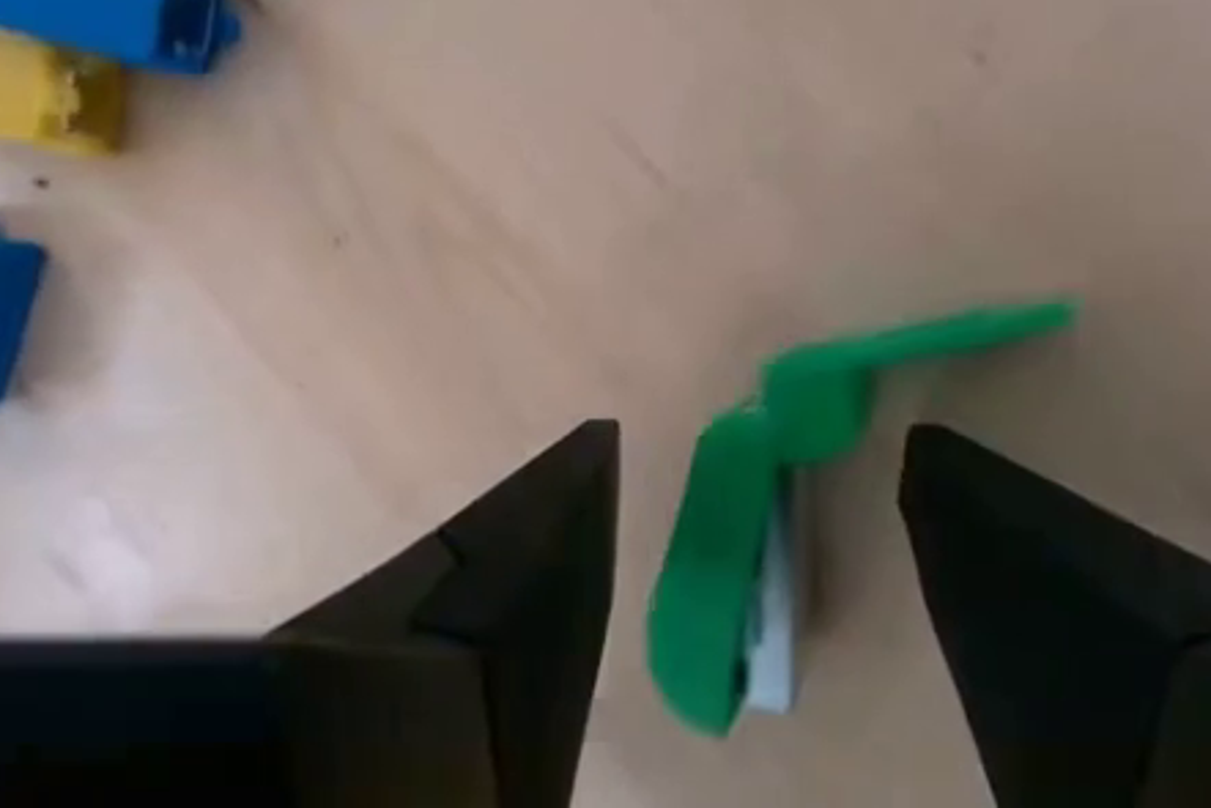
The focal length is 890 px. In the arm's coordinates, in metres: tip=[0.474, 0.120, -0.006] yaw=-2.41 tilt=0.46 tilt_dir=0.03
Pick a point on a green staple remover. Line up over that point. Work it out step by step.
Green staple remover: pixel (784, 505)
Going straight down, the gripper lands at: (780, 468)
Offset right in the picture ~ 0.000 m
Offset up in the picture ~ -0.004 m
Picture right, in the arm's axes = (cos(yaw), sin(yaw)) = (cos(-2.41), sin(-2.41)) = (-0.744, -0.668)
Picture up, in the arm's axes = (-sin(yaw), cos(yaw)) = (0.668, -0.744)
Move = offset right * picture right + offset up * picture up = 0.000 * (-0.744, -0.668) + (-0.004) * (0.668, -0.744) = (-0.003, 0.003) m
New position = tip + move = (0.474, 0.120) + (-0.003, 0.003) = (0.471, 0.123) m
Length of the move = sqrt((-0.003)**2 + 0.003**2) = 0.004 m
Lined up already (within 0.02 m)? 0.004 < 0.02, so yes
